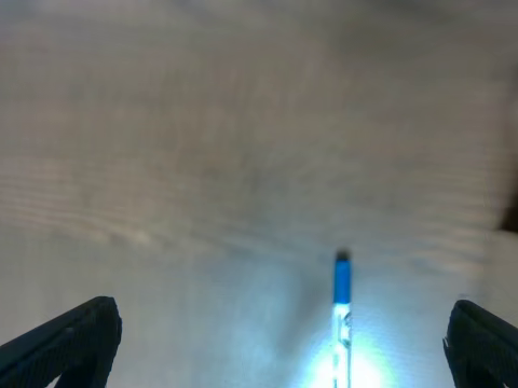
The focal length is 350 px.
[request] how far is the hand from the marker at the finger tips
Give it in cm.
[reply] 23.0 cm.
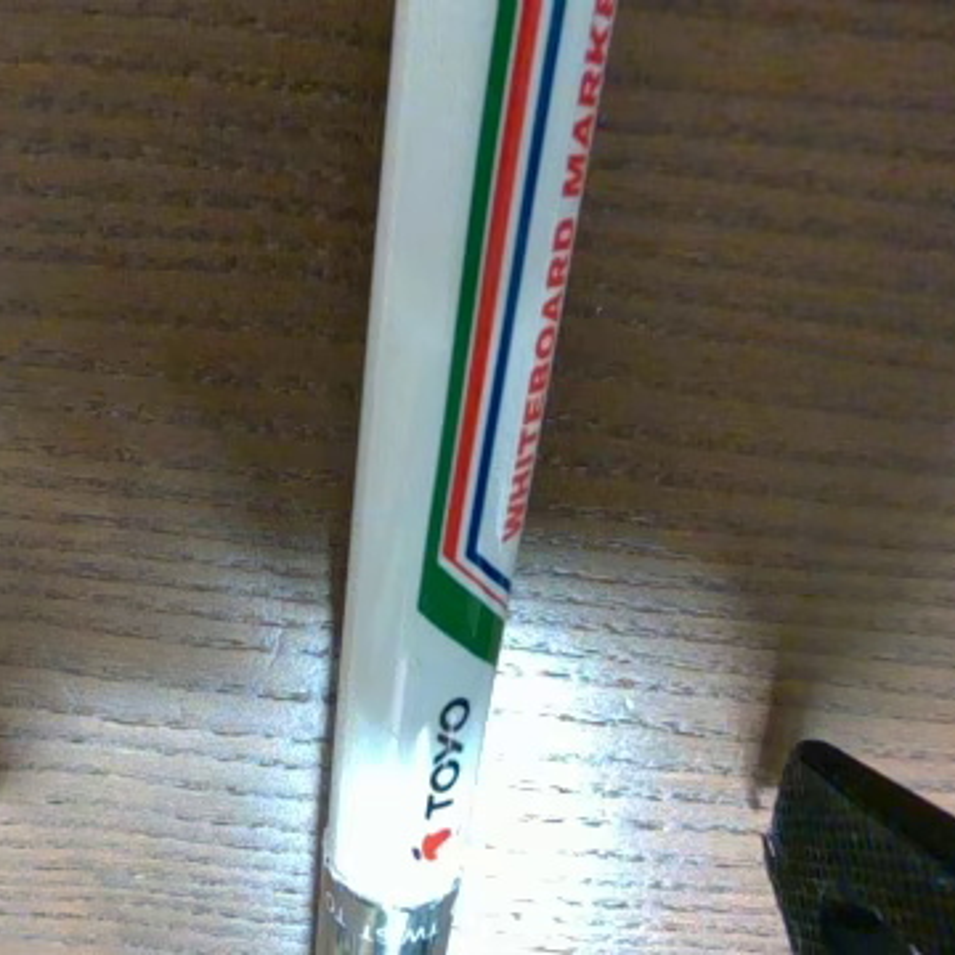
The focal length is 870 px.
[request] how far is the hand from the marker at the finger tips
Give it in cm.
[reply] 7.2 cm.
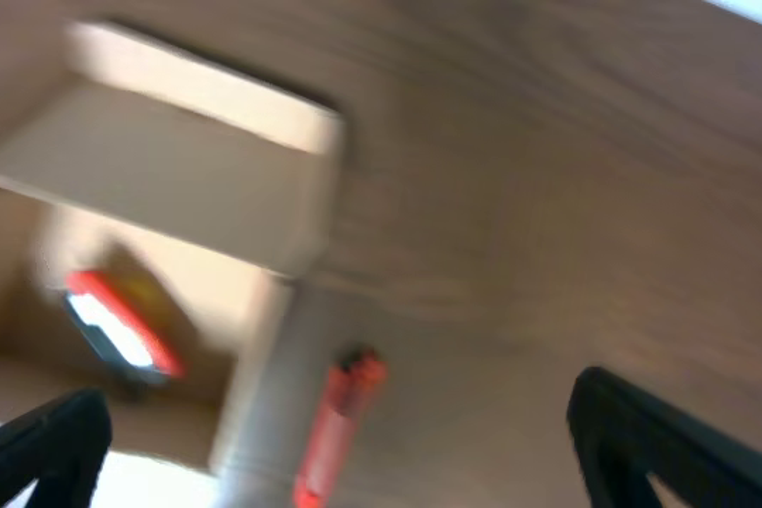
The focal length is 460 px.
[request] how far is the hand from the light-tan cardboard box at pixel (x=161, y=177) at the finger tips
Give it in cm.
[reply] 25.5 cm.
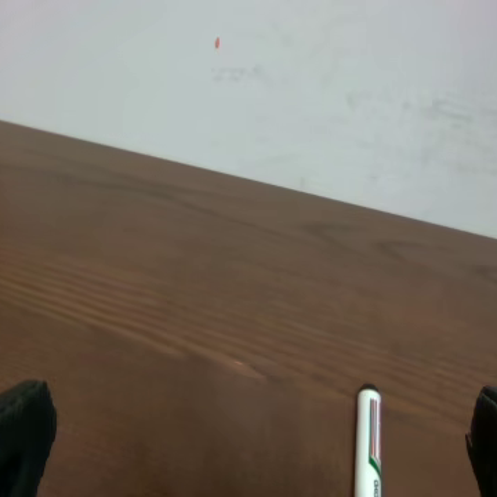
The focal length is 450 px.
[request] how far is the hand from the marker at the finger tips
Give it in cm.
[reply] 20.2 cm.
